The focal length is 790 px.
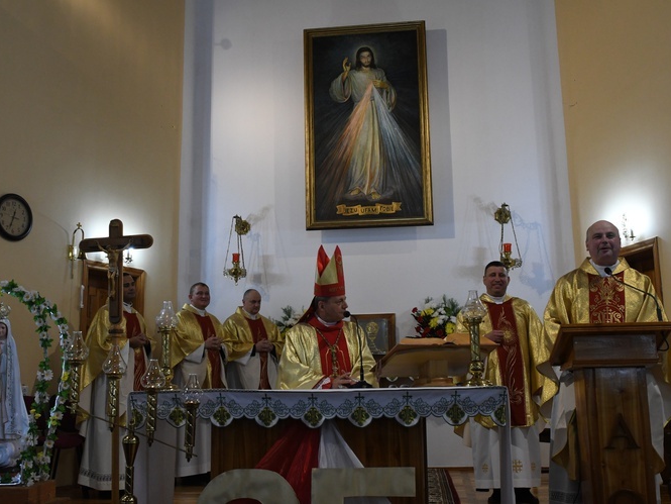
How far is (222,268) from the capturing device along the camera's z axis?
10.5 meters

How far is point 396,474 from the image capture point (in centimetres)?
362

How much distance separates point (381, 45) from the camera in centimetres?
1081

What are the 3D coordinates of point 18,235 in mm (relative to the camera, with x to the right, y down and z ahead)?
(-2994, -153, 7417)

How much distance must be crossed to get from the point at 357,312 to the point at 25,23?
5.10 m

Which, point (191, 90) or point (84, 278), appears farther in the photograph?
point (191, 90)

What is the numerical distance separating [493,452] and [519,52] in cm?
591

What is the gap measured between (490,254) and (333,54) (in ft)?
11.5

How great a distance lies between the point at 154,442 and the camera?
489cm

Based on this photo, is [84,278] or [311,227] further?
[311,227]

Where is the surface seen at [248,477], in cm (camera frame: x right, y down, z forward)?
(-41, 105, 368)

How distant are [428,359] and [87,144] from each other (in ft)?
17.2

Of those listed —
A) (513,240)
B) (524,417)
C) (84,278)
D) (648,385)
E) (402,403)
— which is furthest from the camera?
(513,240)

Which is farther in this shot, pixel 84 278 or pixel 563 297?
pixel 84 278

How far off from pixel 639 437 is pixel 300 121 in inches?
287

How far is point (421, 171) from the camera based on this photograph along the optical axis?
10.3 m

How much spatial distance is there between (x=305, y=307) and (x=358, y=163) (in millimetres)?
2042

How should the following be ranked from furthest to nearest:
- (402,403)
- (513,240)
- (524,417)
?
(513,240), (524,417), (402,403)

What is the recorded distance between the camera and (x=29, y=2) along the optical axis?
7.87 m

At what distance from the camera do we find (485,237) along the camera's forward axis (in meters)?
10.2

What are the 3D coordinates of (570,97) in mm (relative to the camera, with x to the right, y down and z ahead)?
(2975, -1954, 10010)

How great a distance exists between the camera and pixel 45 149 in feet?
26.1

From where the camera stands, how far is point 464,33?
10.8 metres
